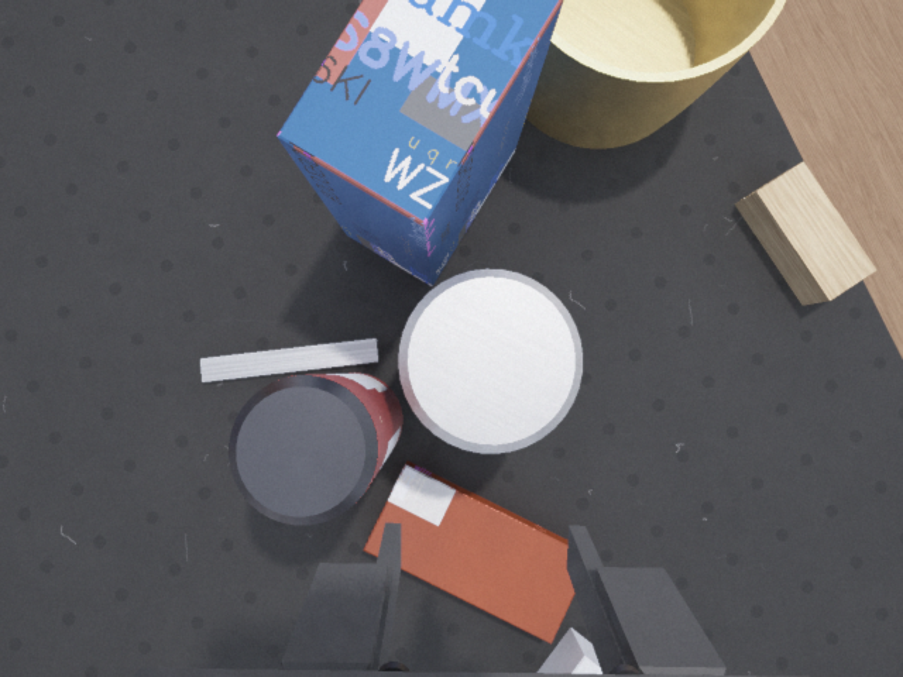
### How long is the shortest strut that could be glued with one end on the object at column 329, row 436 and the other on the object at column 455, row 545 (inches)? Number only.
0.4

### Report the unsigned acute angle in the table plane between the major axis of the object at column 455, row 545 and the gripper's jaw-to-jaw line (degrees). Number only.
25

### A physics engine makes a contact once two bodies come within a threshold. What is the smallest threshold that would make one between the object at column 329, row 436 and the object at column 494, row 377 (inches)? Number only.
0.5

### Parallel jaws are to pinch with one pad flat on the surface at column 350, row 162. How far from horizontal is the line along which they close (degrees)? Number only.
90

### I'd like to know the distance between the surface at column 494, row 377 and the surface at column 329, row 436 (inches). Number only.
2.7

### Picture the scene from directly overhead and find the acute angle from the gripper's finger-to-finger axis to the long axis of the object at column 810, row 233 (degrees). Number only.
56

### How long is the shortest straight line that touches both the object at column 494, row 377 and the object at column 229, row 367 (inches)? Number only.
0.8

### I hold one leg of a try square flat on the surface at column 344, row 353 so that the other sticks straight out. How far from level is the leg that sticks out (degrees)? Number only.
90

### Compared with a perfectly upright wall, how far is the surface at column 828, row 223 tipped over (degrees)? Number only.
90

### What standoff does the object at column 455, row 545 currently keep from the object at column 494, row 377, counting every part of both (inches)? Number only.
1.2

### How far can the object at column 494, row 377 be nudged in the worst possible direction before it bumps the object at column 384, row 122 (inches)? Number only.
0.6

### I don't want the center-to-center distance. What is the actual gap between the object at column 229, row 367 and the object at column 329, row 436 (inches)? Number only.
0.2

